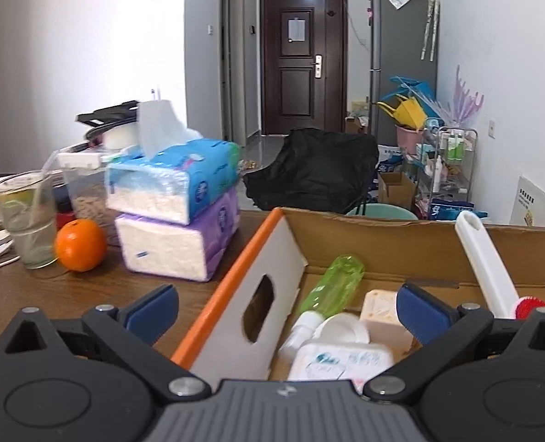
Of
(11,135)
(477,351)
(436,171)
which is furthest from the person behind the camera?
(11,135)

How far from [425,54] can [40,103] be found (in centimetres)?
363.8

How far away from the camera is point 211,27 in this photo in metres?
2.741

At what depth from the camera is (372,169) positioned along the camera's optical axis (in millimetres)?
1451

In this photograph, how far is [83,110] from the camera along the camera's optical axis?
2658 mm

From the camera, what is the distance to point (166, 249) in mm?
331

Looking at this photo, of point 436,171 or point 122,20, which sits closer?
point 436,171

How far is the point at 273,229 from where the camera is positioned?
30.6cm

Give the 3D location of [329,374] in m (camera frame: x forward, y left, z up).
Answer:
(0.180, -0.032, -0.088)

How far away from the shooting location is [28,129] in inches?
113.73

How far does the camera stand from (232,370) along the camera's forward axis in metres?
0.192

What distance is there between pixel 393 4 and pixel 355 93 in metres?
1.915

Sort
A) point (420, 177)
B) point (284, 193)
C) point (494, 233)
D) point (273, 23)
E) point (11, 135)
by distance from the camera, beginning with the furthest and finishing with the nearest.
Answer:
point (273, 23)
point (11, 135)
point (420, 177)
point (284, 193)
point (494, 233)

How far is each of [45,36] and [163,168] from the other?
346.6 cm

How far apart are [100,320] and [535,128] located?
1.499m

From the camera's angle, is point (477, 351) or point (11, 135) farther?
point (11, 135)

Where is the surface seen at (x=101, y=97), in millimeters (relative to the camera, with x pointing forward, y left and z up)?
(2575, 1504, 1048)

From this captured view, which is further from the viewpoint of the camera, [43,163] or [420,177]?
[43,163]

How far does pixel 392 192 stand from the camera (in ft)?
6.717

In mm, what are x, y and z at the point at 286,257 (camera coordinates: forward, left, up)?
(313, -13, -33)

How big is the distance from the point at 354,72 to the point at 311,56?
0.597m

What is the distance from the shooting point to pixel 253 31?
3.889 m

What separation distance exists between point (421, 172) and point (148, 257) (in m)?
1.981
